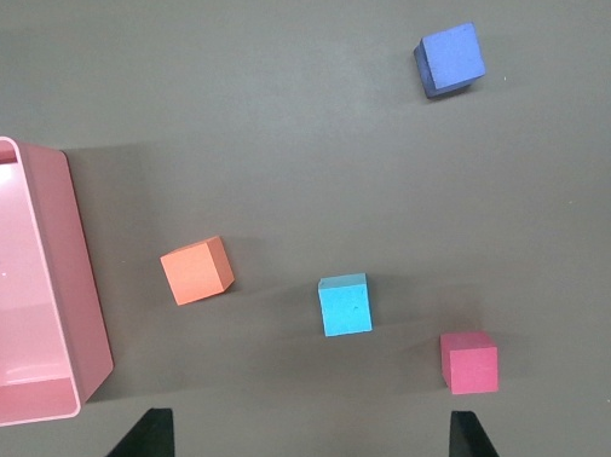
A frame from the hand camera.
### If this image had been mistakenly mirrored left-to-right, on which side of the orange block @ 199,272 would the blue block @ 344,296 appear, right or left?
Left

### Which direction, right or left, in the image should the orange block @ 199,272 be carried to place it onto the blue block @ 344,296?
Right

